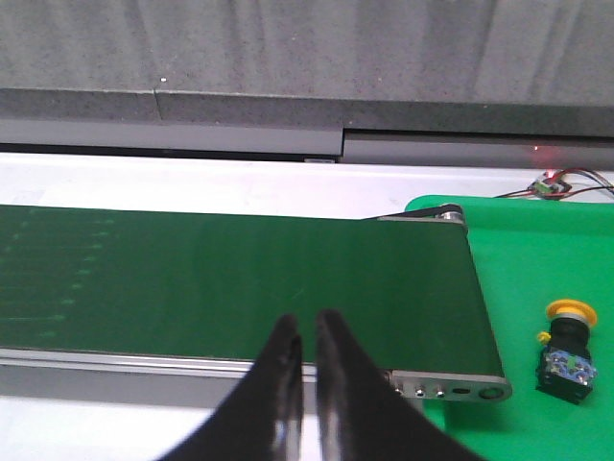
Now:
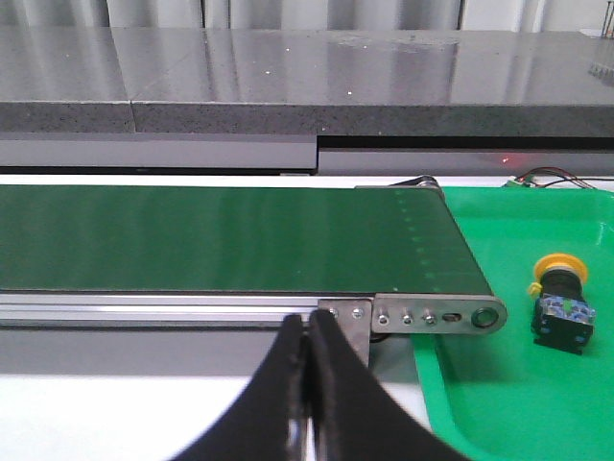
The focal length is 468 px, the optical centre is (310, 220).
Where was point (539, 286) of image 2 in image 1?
[548, 336]
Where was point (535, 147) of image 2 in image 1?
[570, 141]
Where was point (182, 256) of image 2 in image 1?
[216, 311]
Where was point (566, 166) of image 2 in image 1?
[603, 162]
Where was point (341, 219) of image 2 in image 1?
[364, 264]
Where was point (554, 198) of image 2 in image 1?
[582, 215]
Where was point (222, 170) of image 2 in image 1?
[247, 154]
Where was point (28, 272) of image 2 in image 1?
[80, 325]
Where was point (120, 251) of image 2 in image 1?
[159, 300]
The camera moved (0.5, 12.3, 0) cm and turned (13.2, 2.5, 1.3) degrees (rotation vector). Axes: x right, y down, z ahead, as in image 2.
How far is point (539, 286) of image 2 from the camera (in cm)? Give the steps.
Same point in image 1: (548, 336)
Lens distortion: small
Without the rotation = (548, 336) rotated by (-13.2, -2.5, -1.3) degrees = (546, 450)
Disparity in y = 450 - 286 = 164 px
Pixels from centre = 450 - 220 = 230 px
Depth = (focal length * move down - pixels from centre * move ahead) / disparity = (468 * 12.3 - 230 * 0) / 164 = (5756.4 - 0) / 164 = 5756.4 / 164 = 35.1 cm
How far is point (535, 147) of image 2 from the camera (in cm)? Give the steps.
Same point in image 1: (570, 141)
Lens distortion: small
Without the rotation = (570, 141) rotated by (-13.2, -2.5, -1.3) degrees = (540, 245)
Disparity in y = 245 - 147 = 98 px
Pixels from centre = 245 - 220 = 25 px
Depth = (focal length * move down - pixels from centre * move ahead) / disparity = (468 * 12.3 - 25 * 0) / 98 = (5756.4 - 0) / 98 = 5756.4 / 98 = 58.7 cm
